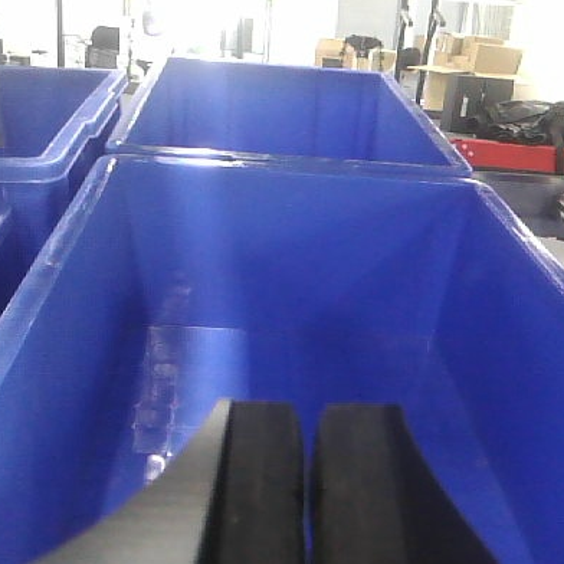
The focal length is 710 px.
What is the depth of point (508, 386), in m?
0.54
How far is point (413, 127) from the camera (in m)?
0.86
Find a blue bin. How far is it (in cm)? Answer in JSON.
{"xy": [196, 108], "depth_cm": 106.5}
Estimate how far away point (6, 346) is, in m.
0.35
